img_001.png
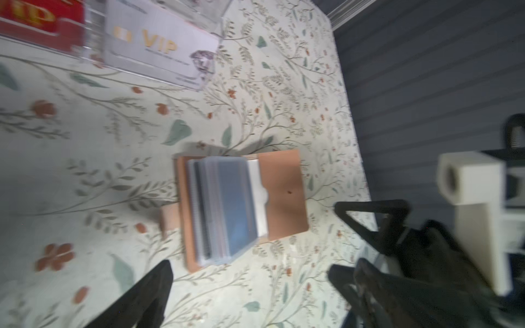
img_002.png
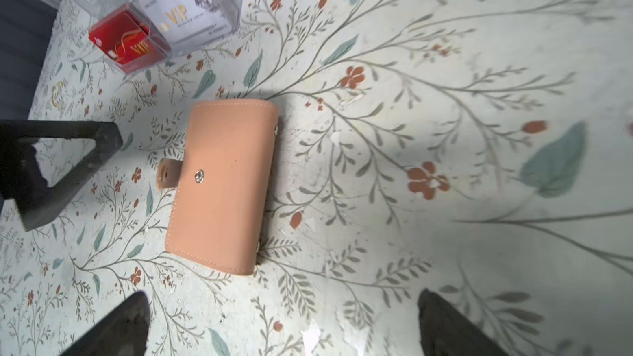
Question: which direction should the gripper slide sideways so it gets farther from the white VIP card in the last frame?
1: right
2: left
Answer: 1

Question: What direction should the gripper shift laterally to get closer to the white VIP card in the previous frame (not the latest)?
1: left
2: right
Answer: 1

